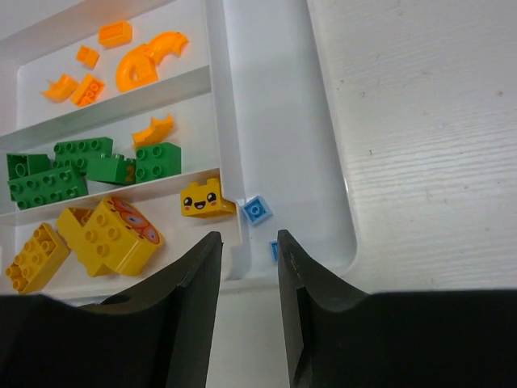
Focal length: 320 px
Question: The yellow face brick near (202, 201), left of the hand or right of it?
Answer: left

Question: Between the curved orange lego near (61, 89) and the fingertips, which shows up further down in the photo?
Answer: the fingertips

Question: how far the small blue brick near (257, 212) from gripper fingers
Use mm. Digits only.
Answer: 84

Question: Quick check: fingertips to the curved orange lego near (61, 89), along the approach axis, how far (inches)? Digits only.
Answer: 8

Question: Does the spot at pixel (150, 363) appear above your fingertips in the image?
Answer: no

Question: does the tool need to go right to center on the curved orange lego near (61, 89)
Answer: no

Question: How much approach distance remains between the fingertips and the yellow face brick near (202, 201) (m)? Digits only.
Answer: 0.06

